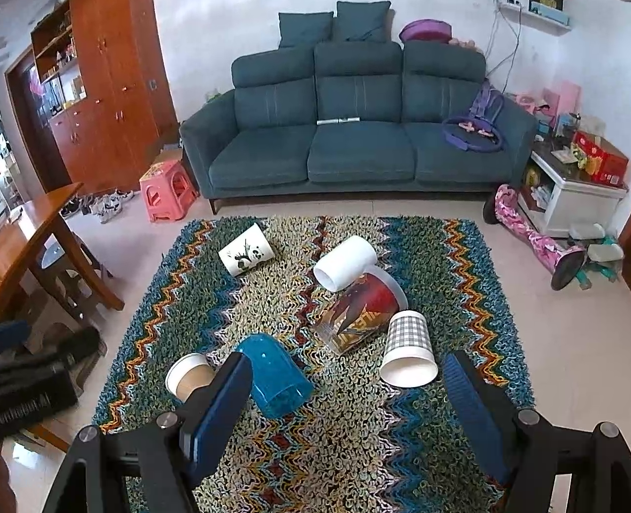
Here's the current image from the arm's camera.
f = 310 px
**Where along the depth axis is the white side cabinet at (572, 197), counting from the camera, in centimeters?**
116.0 centimeters.

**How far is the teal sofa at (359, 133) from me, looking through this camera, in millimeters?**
1715 millimeters.

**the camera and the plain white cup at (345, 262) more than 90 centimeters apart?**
Nope.

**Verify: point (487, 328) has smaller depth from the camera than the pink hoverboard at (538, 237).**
Yep.

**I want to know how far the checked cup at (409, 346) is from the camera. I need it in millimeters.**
333 millimeters.

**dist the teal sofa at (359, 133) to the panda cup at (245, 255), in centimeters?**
146.1 centimeters.

